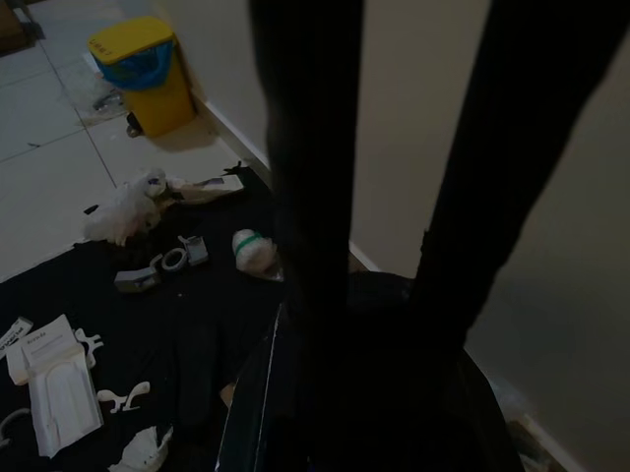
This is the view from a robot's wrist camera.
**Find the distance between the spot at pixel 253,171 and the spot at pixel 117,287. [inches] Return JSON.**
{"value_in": 16.2}

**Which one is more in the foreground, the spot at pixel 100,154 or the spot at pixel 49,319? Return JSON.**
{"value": "spot at pixel 49,319"}

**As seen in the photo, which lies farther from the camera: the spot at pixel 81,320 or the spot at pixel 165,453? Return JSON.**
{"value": "spot at pixel 81,320"}

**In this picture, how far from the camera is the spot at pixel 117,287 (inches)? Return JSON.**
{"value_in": 32.6}

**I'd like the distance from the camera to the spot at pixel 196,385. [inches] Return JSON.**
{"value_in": 26.1}

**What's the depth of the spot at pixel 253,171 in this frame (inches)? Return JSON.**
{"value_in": 40.0}

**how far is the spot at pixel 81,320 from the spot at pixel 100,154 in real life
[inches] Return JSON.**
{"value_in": 21.3}

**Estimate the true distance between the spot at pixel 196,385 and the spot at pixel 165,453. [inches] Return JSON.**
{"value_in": 4.1}

